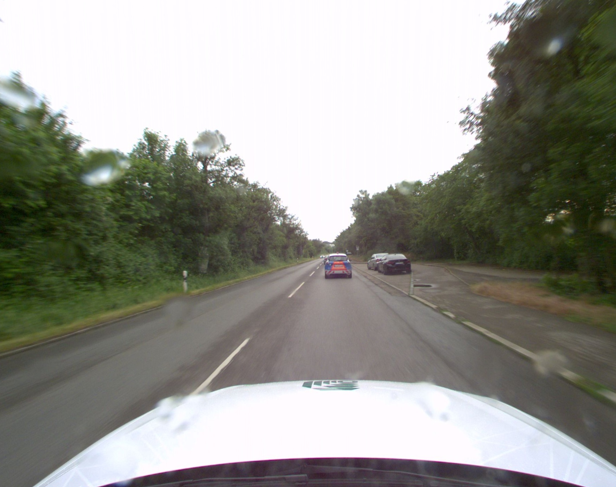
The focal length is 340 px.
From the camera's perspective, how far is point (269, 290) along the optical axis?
15.6 meters

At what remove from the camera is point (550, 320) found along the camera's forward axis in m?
6.54

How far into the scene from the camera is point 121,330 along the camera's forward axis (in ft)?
26.8

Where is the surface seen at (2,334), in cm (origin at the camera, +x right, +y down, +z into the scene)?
(-716, 211, 832)

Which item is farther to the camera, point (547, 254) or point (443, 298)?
point (547, 254)

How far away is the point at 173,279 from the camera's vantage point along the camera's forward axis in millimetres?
19961

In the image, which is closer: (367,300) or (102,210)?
(367,300)

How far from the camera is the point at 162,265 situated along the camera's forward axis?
2017 centimetres

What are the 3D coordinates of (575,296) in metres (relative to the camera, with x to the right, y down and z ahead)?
(8.31, 1.61, 10.01)

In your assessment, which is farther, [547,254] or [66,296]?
[547,254]

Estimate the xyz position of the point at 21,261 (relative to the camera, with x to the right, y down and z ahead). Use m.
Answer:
(-8.94, 0.58, 11.09)

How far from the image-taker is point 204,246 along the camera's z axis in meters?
24.3

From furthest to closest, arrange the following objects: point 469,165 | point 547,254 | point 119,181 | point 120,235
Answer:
point 547,254, point 119,181, point 120,235, point 469,165

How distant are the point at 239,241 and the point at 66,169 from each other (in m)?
21.2

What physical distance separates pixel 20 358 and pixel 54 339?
4.24 feet

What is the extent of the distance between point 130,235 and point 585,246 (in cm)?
2035

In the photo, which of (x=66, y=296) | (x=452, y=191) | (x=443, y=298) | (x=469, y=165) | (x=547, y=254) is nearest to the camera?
(x=443, y=298)

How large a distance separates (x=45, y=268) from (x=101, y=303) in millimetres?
1951

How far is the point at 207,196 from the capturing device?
2183 centimetres

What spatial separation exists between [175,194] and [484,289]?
737 inches

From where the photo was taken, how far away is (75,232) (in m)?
14.2

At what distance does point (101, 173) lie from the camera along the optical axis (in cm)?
1348

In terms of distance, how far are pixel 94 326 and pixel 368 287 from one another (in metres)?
10.4
